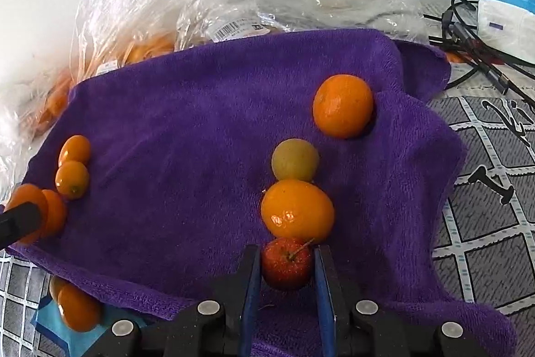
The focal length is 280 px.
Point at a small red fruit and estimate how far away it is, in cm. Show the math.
Location: (287, 264)
Edges: (287, 238), (287, 290)
Size in the image = 290 − 238 = 52 px
True size ≈ 2.2 cm
Distance from the camera = focal length × true size ÷ size in the image = 280 × 2.2 ÷ 52 = 11.8 cm
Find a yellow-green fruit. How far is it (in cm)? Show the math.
Location: (294, 160)
Edges: (271, 158), (319, 161)
Size in the image = √((319 − 271)² + (161 − 158)²) = 48 px
True size ≈ 2.6 cm
Distance from the camera = focal length × true size ÷ size in the image = 280 × 2.6 ÷ 48 = 15.2 cm
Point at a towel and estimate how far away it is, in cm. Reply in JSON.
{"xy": [190, 145], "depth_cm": 19.9}
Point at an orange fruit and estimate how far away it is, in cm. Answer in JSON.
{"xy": [298, 212], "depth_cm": 12.6}
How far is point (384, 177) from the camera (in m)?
0.13
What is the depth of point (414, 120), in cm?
12.6
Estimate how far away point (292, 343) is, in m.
0.10
